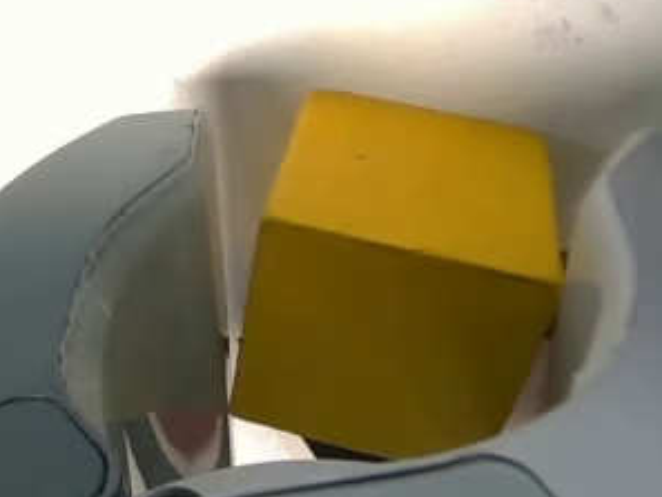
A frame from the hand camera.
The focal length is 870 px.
Operator: The spot at pixel (611, 103) or the yellow cube at (400, 277), which one's closer?
Robot: The yellow cube at (400, 277).
Operator: How far does the spot at pixel (373, 344) lie from the point of view of this shot? No need to be exact.
Robot: 0.12 m.
Operator: Going by depth from the camera, is the spot at pixel (656, 114) the nearer one relative to the spot at pixel (359, 261)? Answer yes or no.
Robot: No.
Operator: Quick one: depth of the spot at pixel (61, 99)? No need to be exact.
Robot: 0.16 m.
Operator: From where this photo was taken, how far away is the spot at pixel (257, 7)? No need to be exact.
Robot: 0.14 m.
